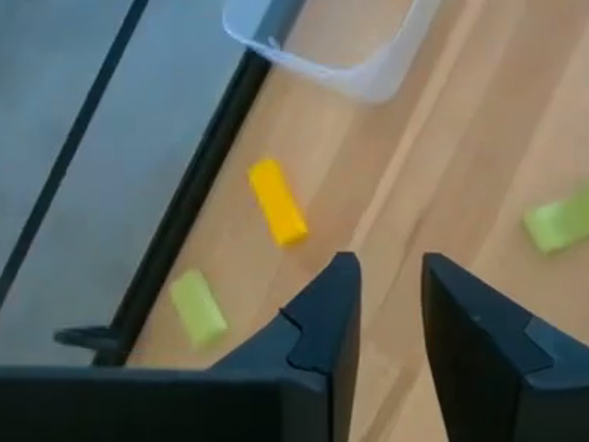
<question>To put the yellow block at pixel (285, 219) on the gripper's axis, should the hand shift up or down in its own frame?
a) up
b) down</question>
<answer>b) down</answer>
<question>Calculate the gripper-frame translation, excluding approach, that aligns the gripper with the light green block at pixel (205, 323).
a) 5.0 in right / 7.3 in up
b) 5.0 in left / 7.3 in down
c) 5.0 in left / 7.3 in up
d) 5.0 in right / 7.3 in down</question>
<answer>b) 5.0 in left / 7.3 in down</answer>
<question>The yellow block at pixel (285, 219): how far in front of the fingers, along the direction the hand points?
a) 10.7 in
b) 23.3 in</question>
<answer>a) 10.7 in</answer>
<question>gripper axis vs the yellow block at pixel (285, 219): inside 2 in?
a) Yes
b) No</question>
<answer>b) No</answer>
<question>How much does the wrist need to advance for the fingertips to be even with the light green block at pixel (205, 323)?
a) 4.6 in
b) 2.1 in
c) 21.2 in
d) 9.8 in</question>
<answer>d) 9.8 in</answer>
